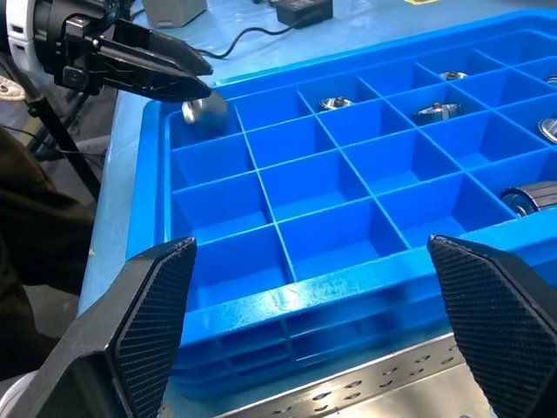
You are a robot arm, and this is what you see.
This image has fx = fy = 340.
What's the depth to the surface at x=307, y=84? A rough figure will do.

From the viewpoint of this photo, the surface at x=307, y=84 is 11 inches away.

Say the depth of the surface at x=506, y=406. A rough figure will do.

The surface at x=506, y=406 appears at a camera distance of 3 inches.

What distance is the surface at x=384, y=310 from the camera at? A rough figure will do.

The depth of the surface at x=384, y=310 is 5 inches.

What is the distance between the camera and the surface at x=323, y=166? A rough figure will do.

The camera sees the surface at x=323, y=166 at a depth of 9 inches.

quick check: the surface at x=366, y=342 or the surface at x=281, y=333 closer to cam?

Of the surface at x=366, y=342 and the surface at x=281, y=333, the lower depth value goes to the surface at x=281, y=333.

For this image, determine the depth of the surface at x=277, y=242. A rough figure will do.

The depth at the surface at x=277, y=242 is 7 inches.

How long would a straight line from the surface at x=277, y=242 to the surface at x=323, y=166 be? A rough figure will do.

Measured in 3D, the distance from the surface at x=277, y=242 to the surface at x=323, y=166 is 3 inches.

